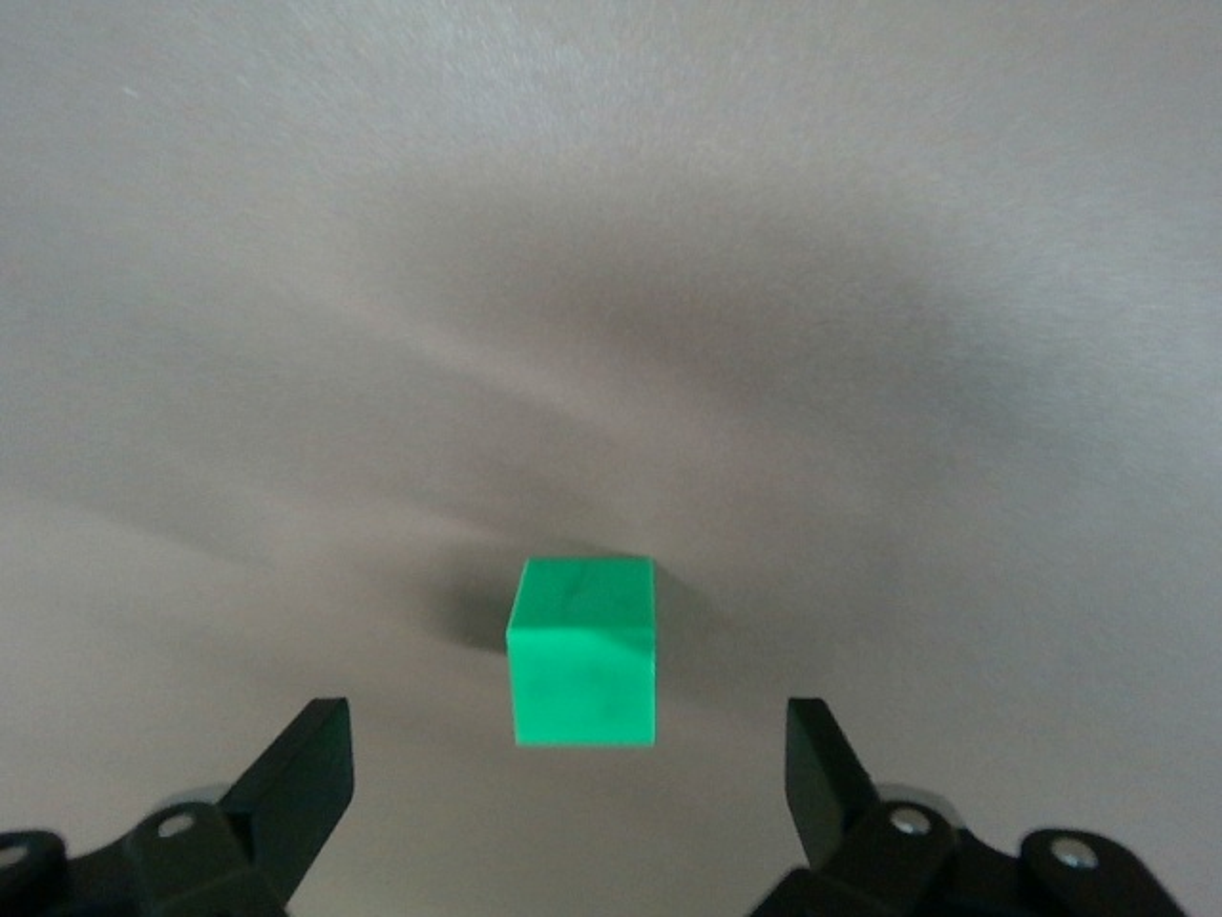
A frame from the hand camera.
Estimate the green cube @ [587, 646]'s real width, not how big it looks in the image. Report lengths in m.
0.032 m

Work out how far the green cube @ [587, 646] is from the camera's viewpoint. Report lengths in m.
0.158 m

